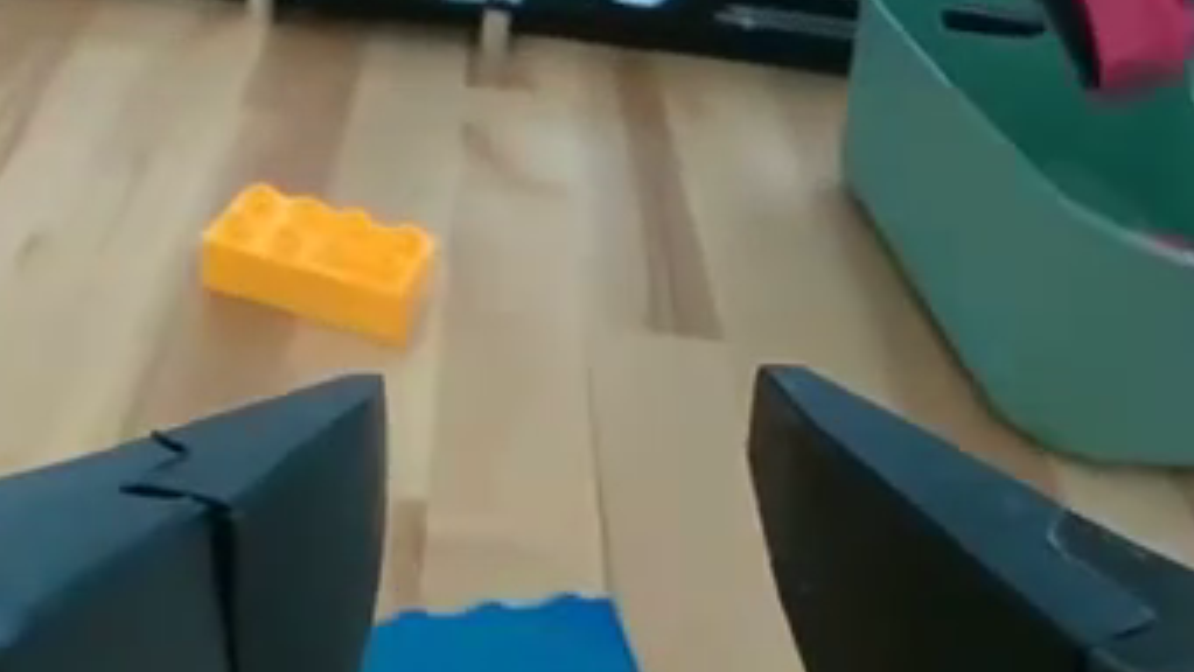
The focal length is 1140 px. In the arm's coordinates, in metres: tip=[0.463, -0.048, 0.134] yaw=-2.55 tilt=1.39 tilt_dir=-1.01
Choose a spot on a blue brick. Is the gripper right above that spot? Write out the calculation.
Blue brick: pixel (491, 666)
Where the gripper would land: below the picture
Error right in the picture: about 0.008 m
Error up in the picture: about 0.057 m
Picture right, in the arm's axes = (cos(yaw), sin(yaw)) = (cos(-2.55), sin(-2.55)) = (-0.830, -0.558)
Picture up, in the arm's axes = (-sin(yaw), cos(yaw)) = (0.558, -0.830)
Move = error right * picture right + error up * picture up = 0.008 * (-0.830, -0.558) + 0.057 * (0.558, -0.830) = (0.025, -0.052) m
Goal = tip + move = (0.463, -0.048) + (0.025, -0.052) = (0.488, -0.100) m
Length of the move = sqrt(0.025^2 + (-0.052)^2) = 0.058 m
Lined up (within 0.02 m)? 0.058 >= 0.02, so no
